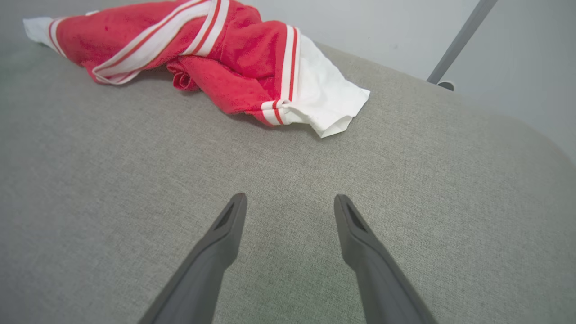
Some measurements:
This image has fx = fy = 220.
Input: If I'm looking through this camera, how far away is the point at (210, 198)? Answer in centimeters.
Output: 19.5cm.
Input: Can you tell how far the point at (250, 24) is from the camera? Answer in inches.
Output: 8.9in.
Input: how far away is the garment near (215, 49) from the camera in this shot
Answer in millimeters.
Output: 221mm.
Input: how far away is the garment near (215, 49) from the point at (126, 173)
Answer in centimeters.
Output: 14.5cm.
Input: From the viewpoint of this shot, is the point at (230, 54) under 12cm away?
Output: No.
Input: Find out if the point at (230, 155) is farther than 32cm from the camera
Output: No.
